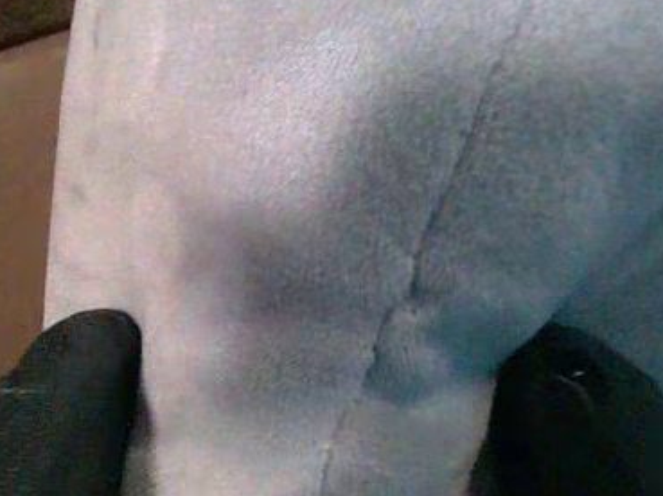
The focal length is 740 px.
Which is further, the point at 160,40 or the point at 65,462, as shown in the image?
the point at 160,40

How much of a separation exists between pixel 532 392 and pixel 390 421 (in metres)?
0.015

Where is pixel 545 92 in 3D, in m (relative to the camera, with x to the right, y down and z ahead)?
(0.019, -0.014, 0.068)

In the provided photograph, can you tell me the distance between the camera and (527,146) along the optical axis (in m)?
0.070

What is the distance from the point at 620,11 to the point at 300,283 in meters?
0.037

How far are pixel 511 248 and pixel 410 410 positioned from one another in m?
0.020

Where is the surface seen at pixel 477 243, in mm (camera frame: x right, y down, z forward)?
(14, 0, 73)

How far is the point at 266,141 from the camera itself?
0.244ft

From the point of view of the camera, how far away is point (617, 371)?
3.11 inches

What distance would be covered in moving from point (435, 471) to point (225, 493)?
23mm

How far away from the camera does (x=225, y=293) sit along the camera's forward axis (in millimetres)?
79

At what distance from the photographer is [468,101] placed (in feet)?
0.230

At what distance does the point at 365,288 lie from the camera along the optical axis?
0.073 meters

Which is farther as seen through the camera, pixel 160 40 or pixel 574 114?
pixel 160 40

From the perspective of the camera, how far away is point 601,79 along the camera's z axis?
0.067 meters

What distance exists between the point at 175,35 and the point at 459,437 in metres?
0.057

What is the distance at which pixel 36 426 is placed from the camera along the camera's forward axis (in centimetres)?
6.9

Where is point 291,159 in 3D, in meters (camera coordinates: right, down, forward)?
(-0.004, -0.009, 0.073)

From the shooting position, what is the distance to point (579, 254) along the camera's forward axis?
2.94 inches
